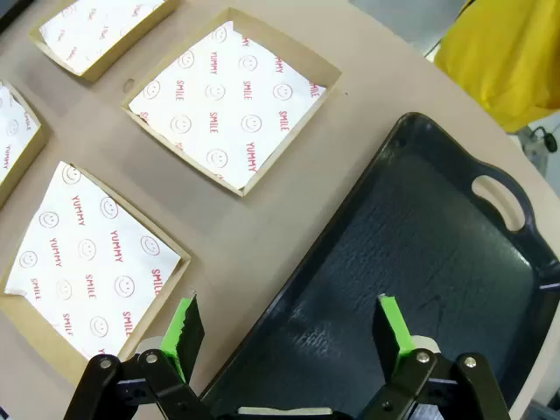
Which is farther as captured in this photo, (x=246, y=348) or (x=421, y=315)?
(x=421, y=315)

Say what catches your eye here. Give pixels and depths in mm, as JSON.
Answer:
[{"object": "boxes", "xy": [227, 100], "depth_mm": 270}]

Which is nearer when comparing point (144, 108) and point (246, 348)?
point (246, 348)

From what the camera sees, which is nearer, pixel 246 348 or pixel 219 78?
pixel 246 348

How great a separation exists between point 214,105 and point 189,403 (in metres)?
0.247

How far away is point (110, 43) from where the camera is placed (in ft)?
0.864

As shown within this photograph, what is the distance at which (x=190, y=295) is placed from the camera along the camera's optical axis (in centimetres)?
24.0

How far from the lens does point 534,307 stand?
10.82 inches

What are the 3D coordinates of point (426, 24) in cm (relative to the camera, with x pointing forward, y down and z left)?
(106.3, -81.6, -61.6)

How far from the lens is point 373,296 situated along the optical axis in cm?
25.4

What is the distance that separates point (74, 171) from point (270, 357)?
21.4 centimetres

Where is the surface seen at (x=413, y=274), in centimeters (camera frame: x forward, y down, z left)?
(26.2, 5.0, -11.8)

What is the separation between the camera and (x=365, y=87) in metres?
0.293

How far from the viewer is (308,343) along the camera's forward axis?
239 millimetres

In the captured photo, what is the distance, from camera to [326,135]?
0.910 feet

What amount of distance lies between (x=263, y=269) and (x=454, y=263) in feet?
0.591

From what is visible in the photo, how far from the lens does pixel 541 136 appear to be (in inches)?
35.12

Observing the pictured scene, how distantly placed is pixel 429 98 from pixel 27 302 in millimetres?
451
